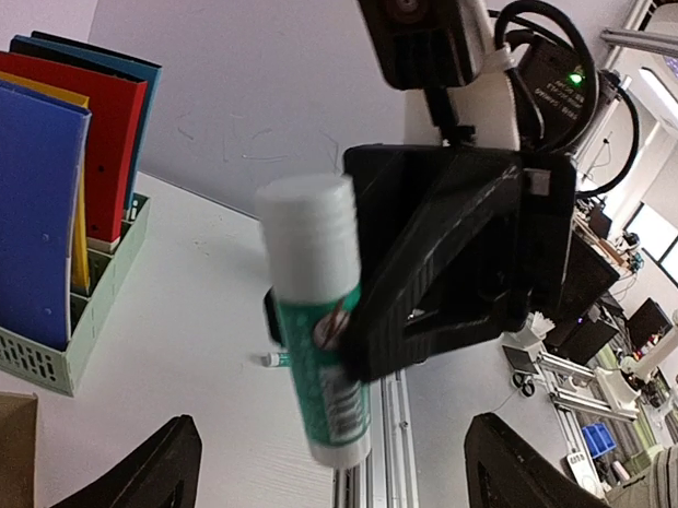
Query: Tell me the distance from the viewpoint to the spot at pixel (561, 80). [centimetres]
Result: Around 14.9 cm
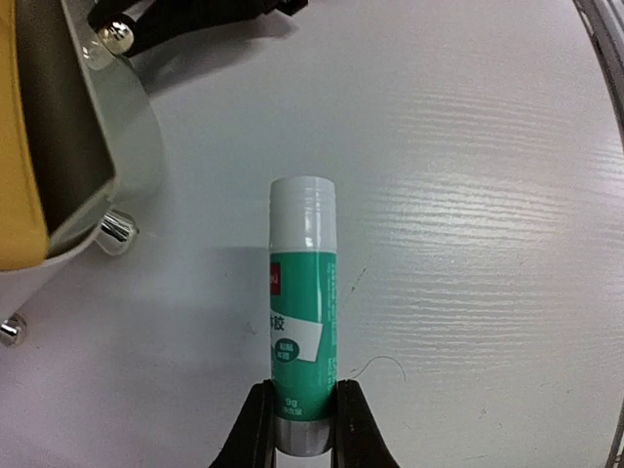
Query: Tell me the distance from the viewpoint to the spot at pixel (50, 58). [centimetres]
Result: Around 8.1 cm
